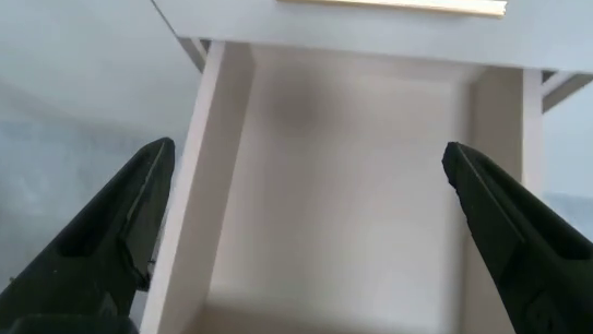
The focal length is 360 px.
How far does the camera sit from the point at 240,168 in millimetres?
503

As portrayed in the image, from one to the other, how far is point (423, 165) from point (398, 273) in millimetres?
146

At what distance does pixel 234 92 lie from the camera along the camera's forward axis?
1.472ft

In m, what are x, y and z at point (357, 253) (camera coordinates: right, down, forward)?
(0.080, 0.114, 0.473)

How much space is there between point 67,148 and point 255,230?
727mm

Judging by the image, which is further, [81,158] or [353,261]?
[81,158]

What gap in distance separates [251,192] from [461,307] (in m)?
0.302

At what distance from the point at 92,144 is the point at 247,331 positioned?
72.1 cm

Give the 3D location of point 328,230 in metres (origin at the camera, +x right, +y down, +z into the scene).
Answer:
(0.043, 0.086, 0.484)

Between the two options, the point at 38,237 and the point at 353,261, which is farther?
the point at 38,237

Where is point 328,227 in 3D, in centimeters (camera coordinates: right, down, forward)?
(4.3, 8.2, 48.5)

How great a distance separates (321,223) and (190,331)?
0.693 feet

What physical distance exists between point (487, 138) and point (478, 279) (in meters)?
0.162

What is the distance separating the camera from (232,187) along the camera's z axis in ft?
1.631

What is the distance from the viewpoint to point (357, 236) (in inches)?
18.83

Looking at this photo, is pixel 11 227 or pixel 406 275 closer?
pixel 406 275

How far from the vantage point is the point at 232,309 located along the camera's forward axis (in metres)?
0.470

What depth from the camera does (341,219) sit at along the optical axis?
0.485m

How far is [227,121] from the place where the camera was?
0.449 m

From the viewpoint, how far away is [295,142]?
50.8 cm

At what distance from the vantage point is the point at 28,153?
37.26 inches
